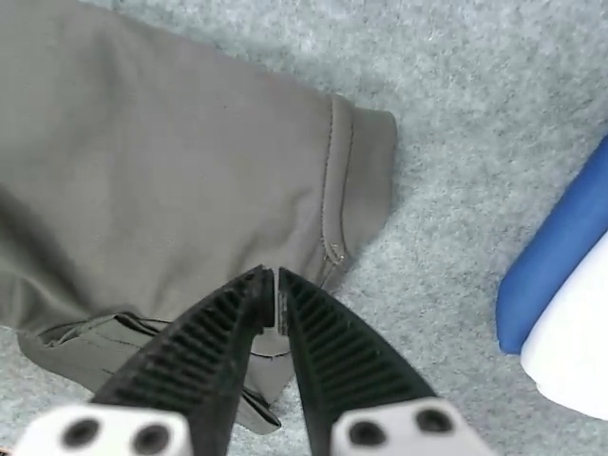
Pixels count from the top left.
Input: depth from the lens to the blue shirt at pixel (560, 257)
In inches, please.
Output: 6.6in
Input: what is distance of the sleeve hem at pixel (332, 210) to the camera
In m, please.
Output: 0.178m
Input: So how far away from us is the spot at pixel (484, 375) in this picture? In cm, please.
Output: 22.7cm
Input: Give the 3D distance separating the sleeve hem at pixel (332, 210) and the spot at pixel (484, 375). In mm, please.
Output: 128mm
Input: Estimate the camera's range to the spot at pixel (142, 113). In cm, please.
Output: 17.2cm
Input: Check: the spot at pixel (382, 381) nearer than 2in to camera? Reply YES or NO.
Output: NO
